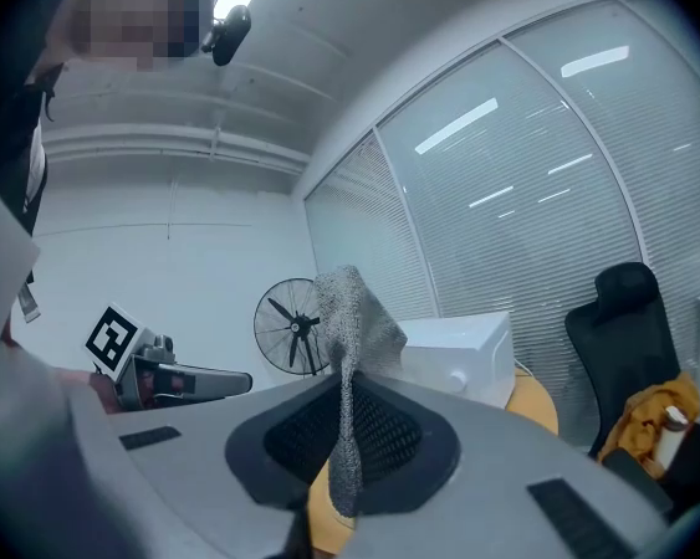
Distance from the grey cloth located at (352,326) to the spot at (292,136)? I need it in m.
roughly 2.48 m
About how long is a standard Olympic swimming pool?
An Olympic swimming pool is 50 metres long.
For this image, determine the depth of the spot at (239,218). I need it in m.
roughly 1.64 m
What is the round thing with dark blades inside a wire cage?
An electric fan
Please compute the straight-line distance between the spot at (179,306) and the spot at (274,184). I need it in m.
roughly 1.59 m
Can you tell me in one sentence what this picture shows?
A gripper's wide-angle camera looks out over a room with white walls, a round fan, a black office chair and large windows with blinds, while a grey cloth hangs between the jaws.
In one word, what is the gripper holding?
Cloth
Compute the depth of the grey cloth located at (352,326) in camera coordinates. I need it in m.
roughly 0.11 m
